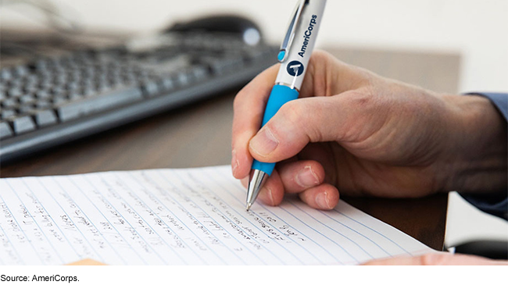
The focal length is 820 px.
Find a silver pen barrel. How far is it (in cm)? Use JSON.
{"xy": [255, 186], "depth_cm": 42.1}
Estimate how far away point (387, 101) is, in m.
0.434
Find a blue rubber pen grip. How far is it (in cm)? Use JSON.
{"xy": [270, 112], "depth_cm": 43.2}
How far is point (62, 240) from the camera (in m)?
0.365
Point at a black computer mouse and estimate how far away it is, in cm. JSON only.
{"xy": [222, 26], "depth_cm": 84.4}
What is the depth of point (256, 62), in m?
0.662
